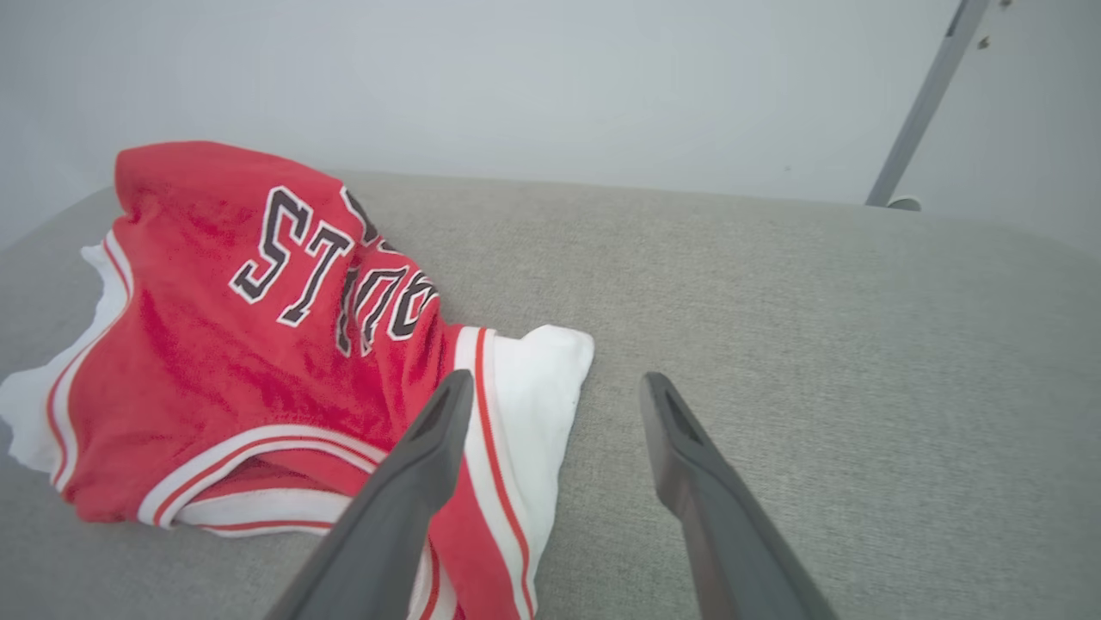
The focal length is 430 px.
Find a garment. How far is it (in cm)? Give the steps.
Pixel: (249, 327)
Edge pixels: (257, 534), (358, 204)
Size in pixels = √((358 − 257)² + (534 − 204)²) = 345 px
Physical size ≈ 17.5 cm
Depth = focal length × physical size ÷ size in pixels = 430 × 17.5 ÷ 345 = 21.8 cm
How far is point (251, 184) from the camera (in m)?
0.236
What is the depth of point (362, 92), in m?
0.528
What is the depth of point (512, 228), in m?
0.338
